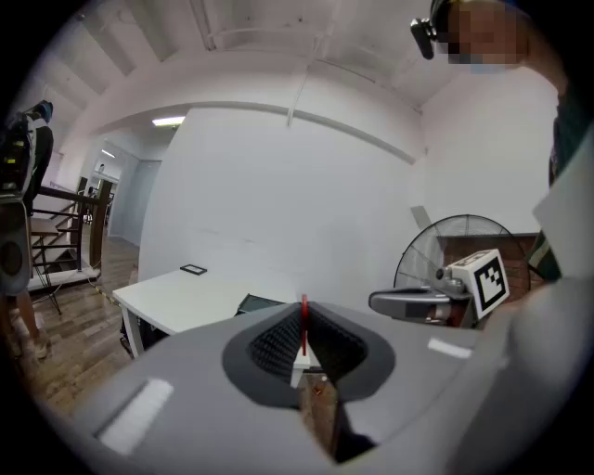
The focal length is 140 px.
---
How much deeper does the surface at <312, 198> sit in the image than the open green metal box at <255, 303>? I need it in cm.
Looks like 41.8 centimetres.
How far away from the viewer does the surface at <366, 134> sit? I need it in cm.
Somewhere near 96.5 centimetres.
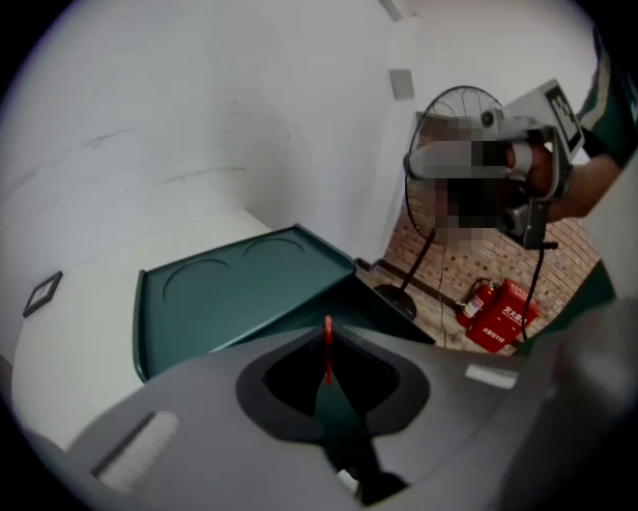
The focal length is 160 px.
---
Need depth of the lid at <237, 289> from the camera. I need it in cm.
The camera is 15.7 centimetres from the lid at <237, 289>.
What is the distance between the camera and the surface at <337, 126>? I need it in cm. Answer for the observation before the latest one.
Estimated at 97.7 centimetres.
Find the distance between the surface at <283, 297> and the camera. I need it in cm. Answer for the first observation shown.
The surface at <283, 297> sits about 81.6 centimetres away.
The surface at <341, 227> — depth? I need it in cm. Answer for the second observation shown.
The camera is 101.9 centimetres from the surface at <341, 227>.
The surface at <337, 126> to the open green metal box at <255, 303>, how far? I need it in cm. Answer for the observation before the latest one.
Straight line: 137.7 centimetres.
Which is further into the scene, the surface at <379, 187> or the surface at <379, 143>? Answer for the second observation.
The more distant is the surface at <379, 187>.
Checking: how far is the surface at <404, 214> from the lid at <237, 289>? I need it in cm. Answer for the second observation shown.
About 145.3 centimetres, straight-line.
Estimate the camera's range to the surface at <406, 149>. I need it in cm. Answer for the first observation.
I'd say 100.0 centimetres.
